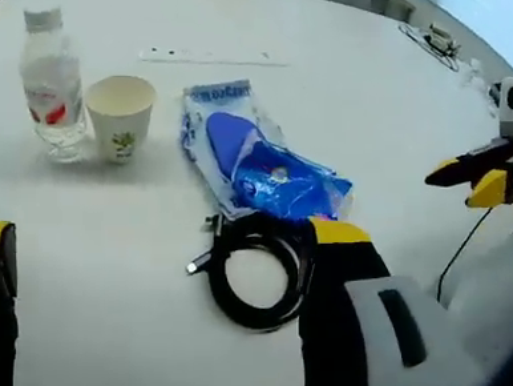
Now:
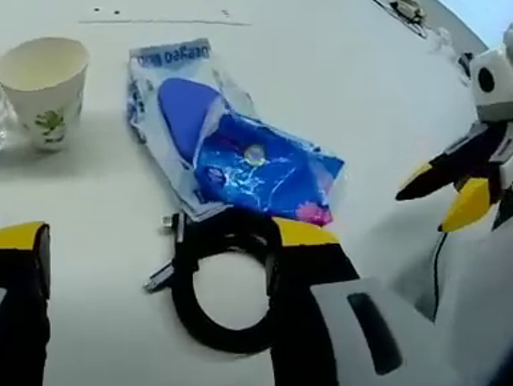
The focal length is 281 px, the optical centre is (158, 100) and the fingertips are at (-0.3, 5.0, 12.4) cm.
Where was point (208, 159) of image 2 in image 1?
[243, 175]
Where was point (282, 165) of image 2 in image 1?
[301, 183]
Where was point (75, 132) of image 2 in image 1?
[140, 150]
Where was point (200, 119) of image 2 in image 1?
[238, 145]
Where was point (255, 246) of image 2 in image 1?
[276, 246]
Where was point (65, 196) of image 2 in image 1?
[129, 198]
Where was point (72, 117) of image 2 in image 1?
[140, 139]
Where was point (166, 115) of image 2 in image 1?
[212, 140]
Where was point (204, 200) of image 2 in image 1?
[238, 205]
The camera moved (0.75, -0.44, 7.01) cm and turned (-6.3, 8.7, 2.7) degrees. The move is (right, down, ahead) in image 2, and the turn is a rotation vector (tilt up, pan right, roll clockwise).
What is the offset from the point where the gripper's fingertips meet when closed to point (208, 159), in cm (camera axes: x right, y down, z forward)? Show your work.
Same point in image 1: (243, 175)
Lens distortion: too large to triangulate
Estimated depth ≈ 21.1 cm
Right of the camera = (x − centre x) × depth / focal length = (208 − 158) × 21.1 / 281 = 3.8 cm
Down from the camera = (y − centre y) × depth / focal length = (159 − 100) × 21.1 / 281 = 4.4 cm
Offset = (right, down, depth) − fingertips = (3.8, 4.4, 21.1) − (-0.3, 5.0, 12.4) = (4.1, -0.6, 8.7) cm
Between the fingers? no
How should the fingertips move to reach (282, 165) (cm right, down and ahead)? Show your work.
Same point in image 1: (301, 183)
Lens distortion: too large to triangulate
Estimated depth ≈ 21.8 cm
Right of the camera ≈ 10.5 cm
Down from the camera ≈ 5.5 cm
Offset = (right, down, depth) − fingertips = (10.5, 5.5, 21.8) − (-0.3, 5.0, 12.4) = (10.8, 0.5, 9.4) cm
Between the fingers? no
